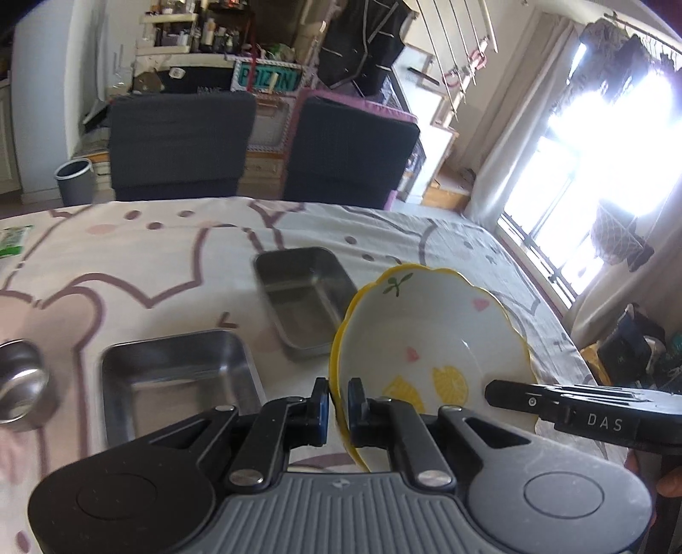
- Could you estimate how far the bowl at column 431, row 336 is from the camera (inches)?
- The depth is 8.2 inches.
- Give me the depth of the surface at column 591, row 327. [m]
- 1.716 meters, roughly.
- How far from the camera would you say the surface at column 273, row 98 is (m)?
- That's 1.521 meters.
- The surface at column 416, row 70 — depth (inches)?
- It's roughly 61.4 inches from the lens.
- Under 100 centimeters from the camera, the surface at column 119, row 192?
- yes
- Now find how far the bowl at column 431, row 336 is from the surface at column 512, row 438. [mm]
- Roughly 136 millimeters in a straight line.
